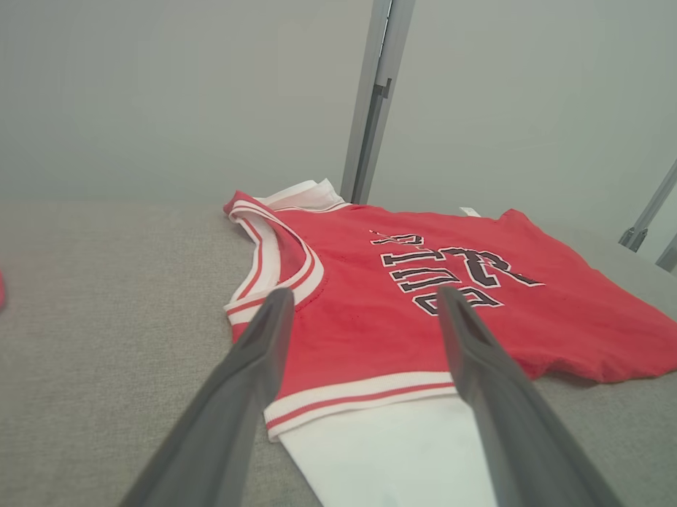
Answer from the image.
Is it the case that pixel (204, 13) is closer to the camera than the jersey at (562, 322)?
Nope
